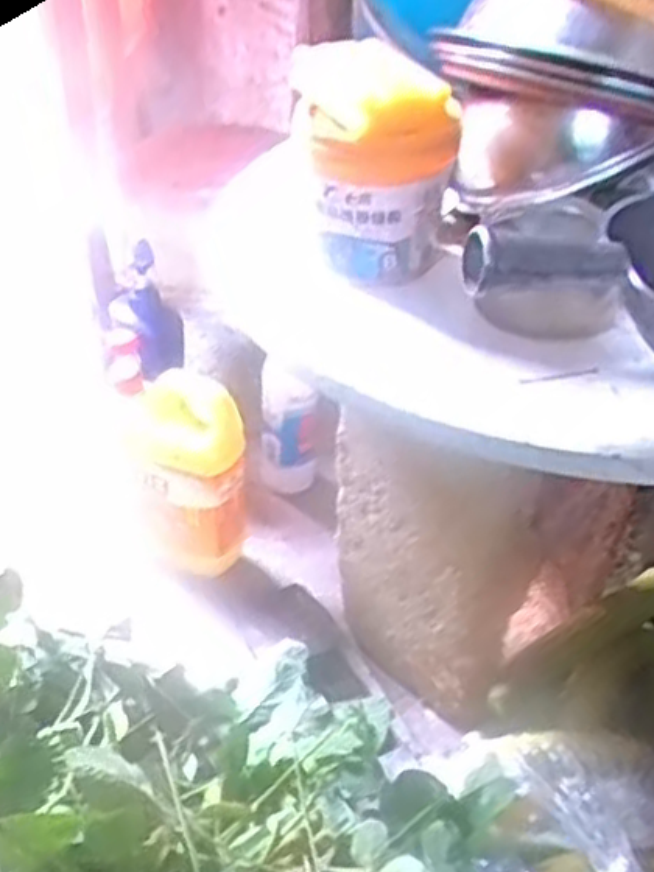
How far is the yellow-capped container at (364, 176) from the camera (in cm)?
79.6
